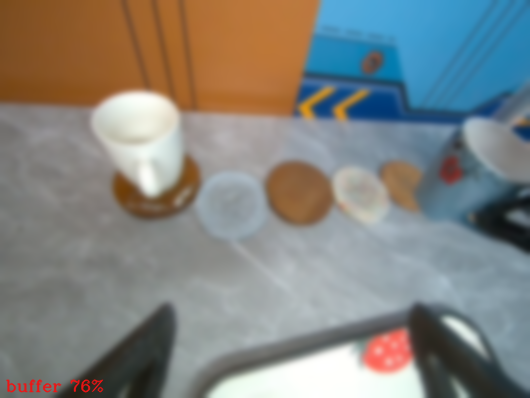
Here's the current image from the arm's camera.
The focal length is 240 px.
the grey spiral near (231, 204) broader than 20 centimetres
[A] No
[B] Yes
[A]
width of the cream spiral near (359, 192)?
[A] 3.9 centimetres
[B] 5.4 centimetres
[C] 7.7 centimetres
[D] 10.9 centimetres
[D]
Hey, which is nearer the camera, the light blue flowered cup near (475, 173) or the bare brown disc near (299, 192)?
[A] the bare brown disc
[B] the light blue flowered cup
[B]
